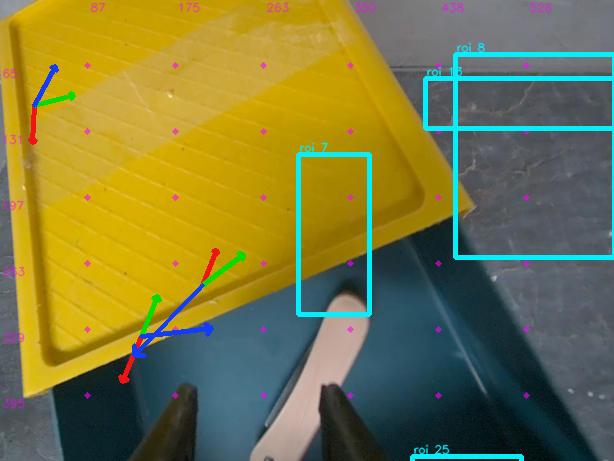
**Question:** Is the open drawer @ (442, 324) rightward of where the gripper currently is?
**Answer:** yep

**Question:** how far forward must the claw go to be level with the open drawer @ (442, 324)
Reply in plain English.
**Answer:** Still 60 mm.

